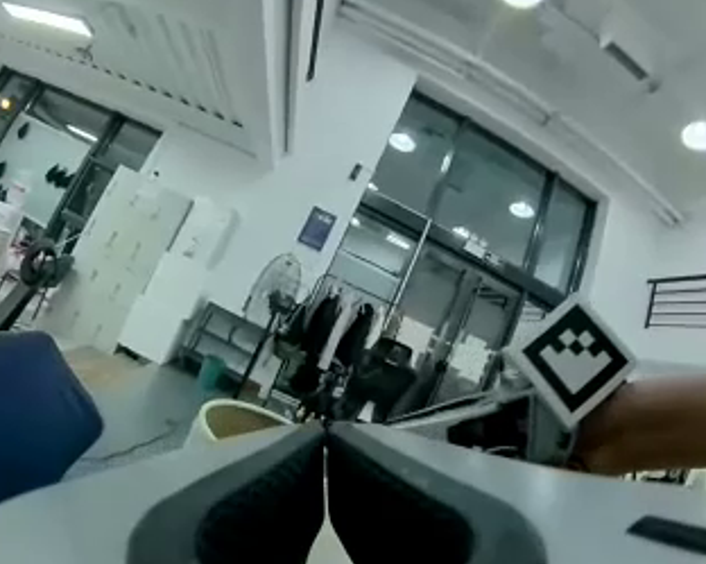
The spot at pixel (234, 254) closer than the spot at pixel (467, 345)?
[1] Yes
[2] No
1
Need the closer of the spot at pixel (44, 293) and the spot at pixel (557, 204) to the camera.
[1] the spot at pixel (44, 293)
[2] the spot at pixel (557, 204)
1
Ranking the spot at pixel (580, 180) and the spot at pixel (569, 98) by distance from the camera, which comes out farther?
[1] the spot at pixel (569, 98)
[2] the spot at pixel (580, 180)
2
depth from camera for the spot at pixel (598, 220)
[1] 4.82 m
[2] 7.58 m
1
